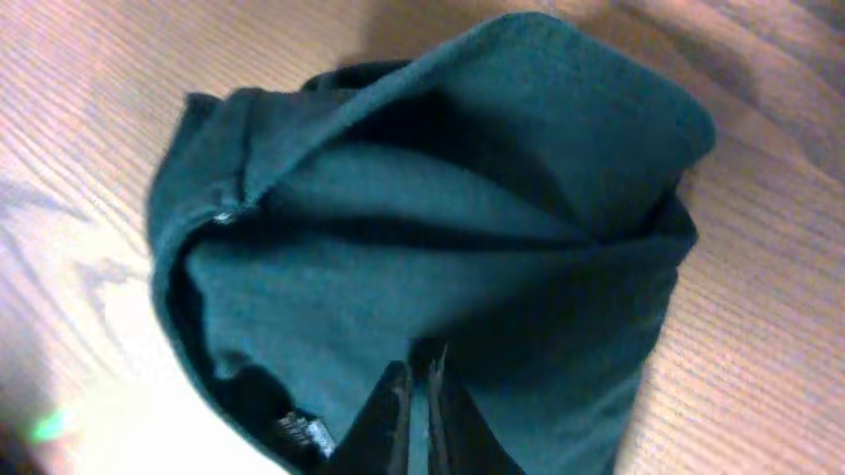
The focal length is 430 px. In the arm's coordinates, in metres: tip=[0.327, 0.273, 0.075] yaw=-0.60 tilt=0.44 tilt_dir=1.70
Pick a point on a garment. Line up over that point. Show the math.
Garment: at (417, 206)
Where the gripper would land: (482, 298)
Error right in the picture ≈ -0.011 m
Error up in the picture ≈ 0.040 m
Picture right, in the arm's axes = (cos(yaw), sin(yaw)) = (cos(-0.60), sin(-0.60)) = (0.825, -0.565)
Picture up, in the arm's axes = (-sin(yaw), cos(yaw)) = (0.565, 0.825)
Move = error right × picture right + error up × picture up = -0.011 × (0.825, -0.565) + 0.040 × (0.565, 0.825) = (0.014, 0.039) m
Target = tip + move = (0.327, 0.273) + (0.014, 0.039) = (0.341, 0.312) m
Length of the move = √(0.014² + 0.039²) = 0.041 m
Lined up already (within 0.02 m)? 0.041 ≥ 0.02, so no
